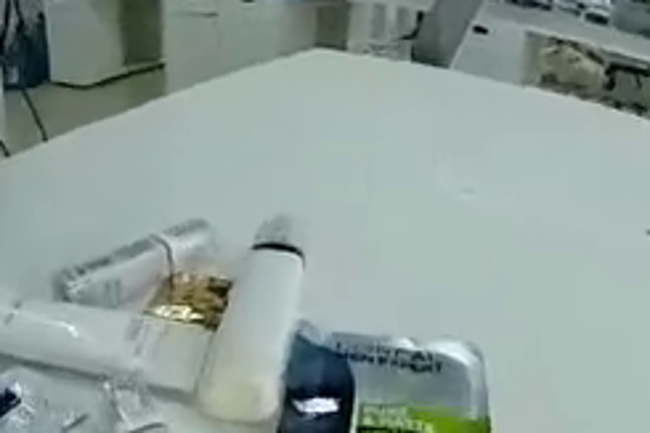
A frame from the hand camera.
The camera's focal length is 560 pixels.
* **the white bottle @ (240, 386) observed depth:** 270 millimetres
* **the white bottle @ (240, 386) width across:** 39 millimetres
